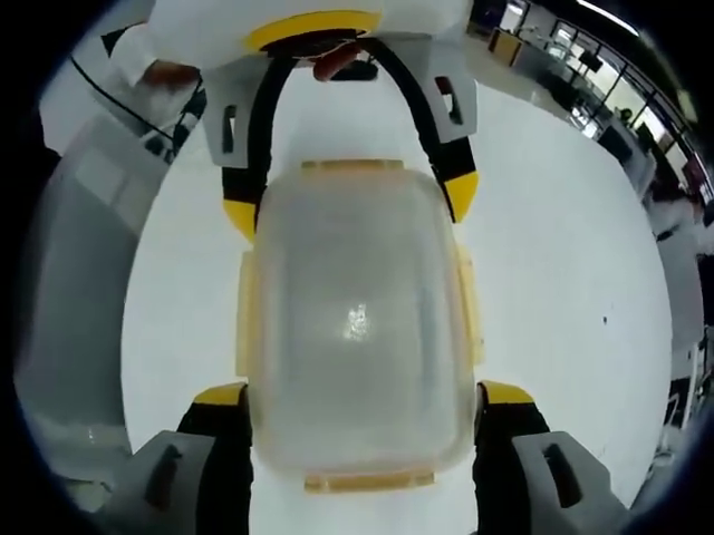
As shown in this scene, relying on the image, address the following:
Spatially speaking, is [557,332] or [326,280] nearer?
[326,280]

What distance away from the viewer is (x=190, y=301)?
17.5 cm

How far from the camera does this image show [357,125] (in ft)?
0.82

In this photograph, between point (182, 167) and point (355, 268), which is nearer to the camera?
point (355, 268)

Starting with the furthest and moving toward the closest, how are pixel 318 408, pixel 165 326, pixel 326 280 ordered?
pixel 165 326
pixel 326 280
pixel 318 408

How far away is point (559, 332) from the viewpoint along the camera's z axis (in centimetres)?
17.7

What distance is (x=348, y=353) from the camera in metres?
0.11

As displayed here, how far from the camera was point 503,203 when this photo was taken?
0.22 metres

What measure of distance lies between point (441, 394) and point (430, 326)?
0.116 ft

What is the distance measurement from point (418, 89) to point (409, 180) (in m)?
0.06

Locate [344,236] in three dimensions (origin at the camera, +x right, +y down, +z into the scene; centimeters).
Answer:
(-0.9, -2.0, 12.6)

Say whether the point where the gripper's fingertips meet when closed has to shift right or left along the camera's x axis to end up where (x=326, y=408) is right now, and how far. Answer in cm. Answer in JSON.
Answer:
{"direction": "left", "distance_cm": 2.8}

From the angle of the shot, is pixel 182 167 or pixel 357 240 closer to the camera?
pixel 357 240

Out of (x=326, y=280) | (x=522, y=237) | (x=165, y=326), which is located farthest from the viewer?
(x=522, y=237)

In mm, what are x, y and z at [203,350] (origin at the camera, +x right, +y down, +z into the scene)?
(-134, 65, 162)

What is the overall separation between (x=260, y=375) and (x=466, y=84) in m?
0.17

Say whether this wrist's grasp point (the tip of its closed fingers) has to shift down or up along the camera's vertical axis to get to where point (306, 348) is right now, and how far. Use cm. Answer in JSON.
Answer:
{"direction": "up", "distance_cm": 2.0}

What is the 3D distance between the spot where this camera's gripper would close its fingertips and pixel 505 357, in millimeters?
124

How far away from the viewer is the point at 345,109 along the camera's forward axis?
0.26m

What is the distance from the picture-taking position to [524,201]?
22.7 centimetres

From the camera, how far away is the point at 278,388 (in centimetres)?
10.1

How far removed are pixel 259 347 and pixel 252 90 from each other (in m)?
0.12

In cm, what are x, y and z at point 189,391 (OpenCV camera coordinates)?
(-15.2, 10.4, 14.9)

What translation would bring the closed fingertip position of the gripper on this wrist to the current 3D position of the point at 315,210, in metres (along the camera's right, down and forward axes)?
(-0.037, -0.092, 0.001)

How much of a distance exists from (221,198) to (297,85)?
0.837 feet

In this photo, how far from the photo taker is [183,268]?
0.18m

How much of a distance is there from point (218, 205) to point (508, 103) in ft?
1.81
